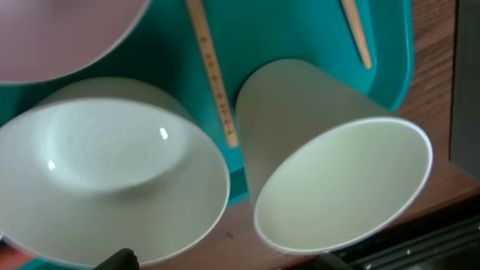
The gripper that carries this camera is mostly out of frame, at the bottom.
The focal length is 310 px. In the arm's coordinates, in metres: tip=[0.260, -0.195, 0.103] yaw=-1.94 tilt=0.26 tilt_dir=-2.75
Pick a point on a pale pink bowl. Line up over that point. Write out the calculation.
Pale pink bowl: pixel (11, 32)
Spot straight below the gripper: (199, 134)
Offset right in the picture ≈ -0.070 m
Offset up in the picture ≈ 0.050 m
Picture right, in the arm's axes = (cos(yaw), sin(yaw)) = (cos(-1.94), sin(-1.94)) = (-0.361, -0.933)
Picture up, in the arm's axes = (-sin(yaw), cos(yaw)) = (0.933, -0.361)
Move = offset right · picture right + offset up · picture up = -0.070 · (-0.361, -0.933) + 0.050 · (0.933, -0.361) = (0.072, 0.047) m
New position = tip + move = (0.260, -0.195) + (0.072, 0.047) = (0.332, -0.148) m
Distance to move = √(0.072² + 0.047²) = 0.086 m
Lined up before moving (within 0.02 m)? 0.086 ≥ 0.02, so no
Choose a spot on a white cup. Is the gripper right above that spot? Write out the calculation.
White cup: pixel (337, 156)
Spot straight below the gripper: (199, 134)
Offset right in the picture ≈ 0.068 m
Offset up in the picture ≈ -0.008 m
Picture right, in the arm's axes = (cos(yaw), sin(yaw)) = (cos(-1.94), sin(-1.94)) = (-0.361, -0.933)
Picture up, in the arm's axes = (-sin(yaw), cos(yaw)) = (0.933, -0.361)
Move = offset right · picture right + offset up · picture up = 0.068 · (-0.361, -0.933) + (-0.008) · (0.933, -0.361) = (-0.032, -0.061) m
New position = tip + move = (0.260, -0.195) + (-0.032, -0.061) = (0.228, -0.256) m
Distance to move = √((-0.032)² + (-0.061)²) = 0.069 m
Lined up (within 0.02 m)? 0.069 ≥ 0.02, so no
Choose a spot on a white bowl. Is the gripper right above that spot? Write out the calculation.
White bowl: pixel (103, 175)
Spot straight below the gripper: (199, 134)
Offset right in the picture ≈ -0.060 m
Offset up in the picture ≈ -0.045 m
Picture right, in the arm's axes = (cos(yaw), sin(yaw)) = (cos(-1.94), sin(-1.94)) = (-0.361, -0.933)
Picture up, in the arm's axes = (-sin(yaw), cos(yaw)) = (0.933, -0.361)
Move = offset right · picture right + offset up · picture up = -0.060 · (-0.361, -0.933) + (-0.045) · (0.933, -0.361) = (-0.020, 0.072) m
New position = tip + move = (0.260, -0.195) + (-0.020, 0.072) = (0.240, -0.123) m
Distance to move = √((-0.020)² + 0.072²) = 0.075 m
Lined up (within 0.02 m)? 0.075 ≥ 0.02, so no
